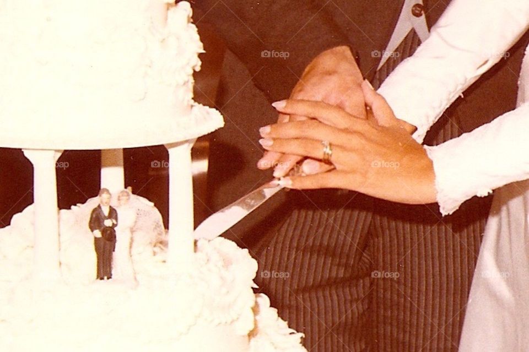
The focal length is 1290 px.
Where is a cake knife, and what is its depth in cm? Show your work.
Pixel: (235, 211)
Opposite edges: (194, 238), (279, 185)
Apparent size = √((279 − 194)² + (238 − 185)²) = 100 px
Actual size ≈ 10.8 cm
Distance = focal length × actual size / apparent size = 1290 × 10.8 / 100 = 139.3 cm
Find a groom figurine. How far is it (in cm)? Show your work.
Pixel: (103, 233)
Opposite edges: (103, 188), (104, 279)
Apparent size = √((104 − 103)² + (279 − 188)²) = 91 px
Actual size ≈ 8.7 cm
Distance = focal length × actual size / apparent size = 1290 × 8.7 / 91 = 123.3 cm
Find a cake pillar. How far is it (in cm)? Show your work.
Pixel: (45, 214)
Opposite edges: (43, 150), (47, 280)
Apparent size = √((47 − 43)² + (280 − 150)²) = 130 px
Actual size ≈ 12.2 cm
Distance = focal length × actual size / apparent size = 1290 × 12.2 / 130 = 121.1 cm
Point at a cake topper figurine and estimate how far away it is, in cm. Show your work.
Pixel: (124, 239)
Opposite edges: (123, 280), (125, 189)
Apparent size = √((125 − 123)² + (280 − 189)²) = 91 px
Actual size ≈ 8.8 cm
Distance = focal length × actual size / apparent size = 1290 × 8.8 / 91 = 124.7 cm
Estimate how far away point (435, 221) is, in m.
1.775
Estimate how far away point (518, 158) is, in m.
1.363
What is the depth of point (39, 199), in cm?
120.4
